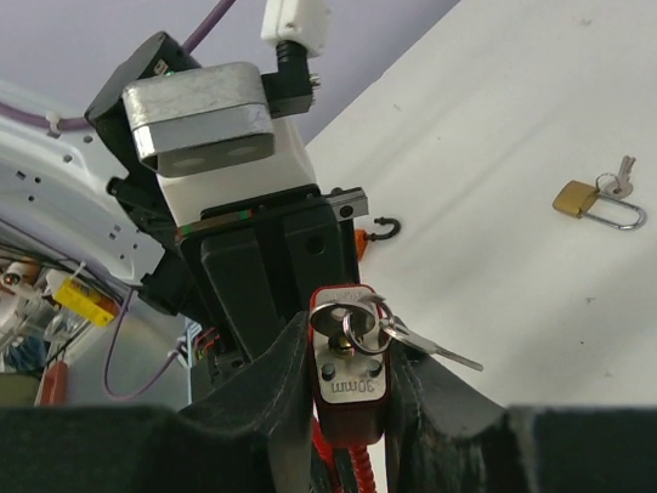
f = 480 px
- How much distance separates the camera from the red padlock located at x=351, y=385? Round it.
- roughly 0.11 meters
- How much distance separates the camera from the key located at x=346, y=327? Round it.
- roughly 0.11 meters
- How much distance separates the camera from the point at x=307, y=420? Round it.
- roughly 0.12 meters
